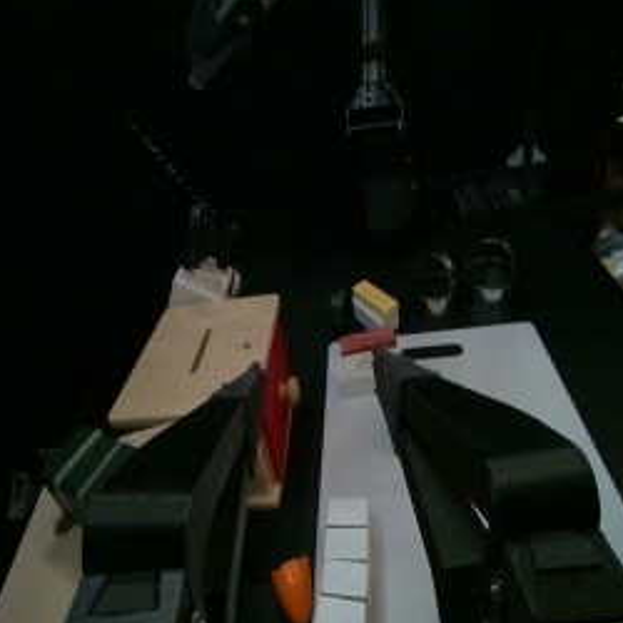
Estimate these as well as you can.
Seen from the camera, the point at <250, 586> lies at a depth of 0.378 m.
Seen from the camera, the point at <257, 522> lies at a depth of 0.424 m.
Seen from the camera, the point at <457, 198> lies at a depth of 0.921 m.
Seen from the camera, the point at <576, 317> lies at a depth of 0.557 m.
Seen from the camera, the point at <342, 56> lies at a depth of 0.880 m.
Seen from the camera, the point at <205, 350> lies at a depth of 0.428 m.
